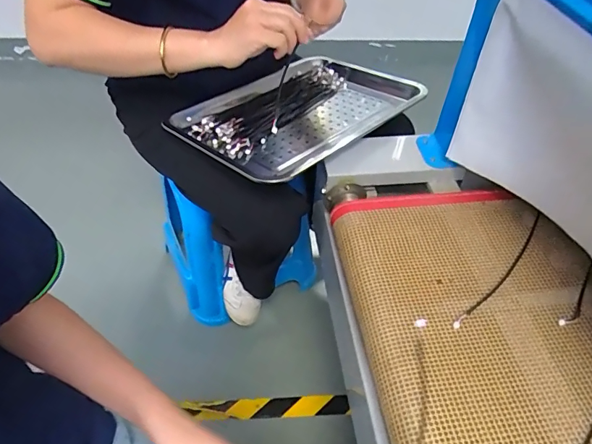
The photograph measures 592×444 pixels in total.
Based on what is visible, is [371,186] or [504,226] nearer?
[504,226]

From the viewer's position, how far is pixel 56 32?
1.834ft

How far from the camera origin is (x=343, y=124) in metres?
0.719

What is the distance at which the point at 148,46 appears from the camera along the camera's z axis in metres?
0.573

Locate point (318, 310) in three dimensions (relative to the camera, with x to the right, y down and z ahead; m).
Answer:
(0.058, 0.232, 1.119)

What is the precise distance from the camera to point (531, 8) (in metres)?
0.436

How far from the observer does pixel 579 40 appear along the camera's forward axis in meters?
0.384

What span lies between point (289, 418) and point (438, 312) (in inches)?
24.05

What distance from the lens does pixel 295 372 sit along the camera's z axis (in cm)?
109.8

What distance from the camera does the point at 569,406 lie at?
425 mm

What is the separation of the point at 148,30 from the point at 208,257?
55.6cm

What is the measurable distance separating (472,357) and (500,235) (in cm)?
19.5

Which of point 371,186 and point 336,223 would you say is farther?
point 371,186

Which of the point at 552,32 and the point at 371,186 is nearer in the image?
the point at 552,32

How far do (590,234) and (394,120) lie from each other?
0.335 metres

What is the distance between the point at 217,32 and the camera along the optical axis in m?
0.578

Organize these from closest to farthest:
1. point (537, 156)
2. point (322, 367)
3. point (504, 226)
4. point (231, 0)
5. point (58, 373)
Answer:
point (58, 373) < point (537, 156) < point (504, 226) < point (231, 0) < point (322, 367)

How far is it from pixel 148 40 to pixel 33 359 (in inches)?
16.15

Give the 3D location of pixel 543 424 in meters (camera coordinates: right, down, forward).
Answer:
(0.239, 0.196, 0.412)

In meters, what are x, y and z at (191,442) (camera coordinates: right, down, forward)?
(-0.089, 0.189, 0.365)

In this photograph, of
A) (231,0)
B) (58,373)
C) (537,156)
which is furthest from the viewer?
(231,0)

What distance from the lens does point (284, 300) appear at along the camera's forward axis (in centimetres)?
110.8

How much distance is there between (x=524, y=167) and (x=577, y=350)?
0.728ft
